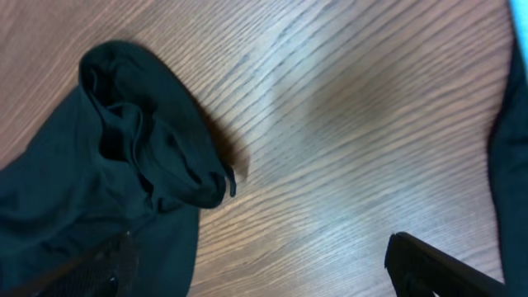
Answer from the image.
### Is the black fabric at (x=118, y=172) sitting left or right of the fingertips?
Left

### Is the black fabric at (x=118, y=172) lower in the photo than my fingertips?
No

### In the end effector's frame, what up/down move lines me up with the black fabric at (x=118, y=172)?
Down 2.7 in

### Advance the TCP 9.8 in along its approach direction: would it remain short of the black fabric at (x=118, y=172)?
No

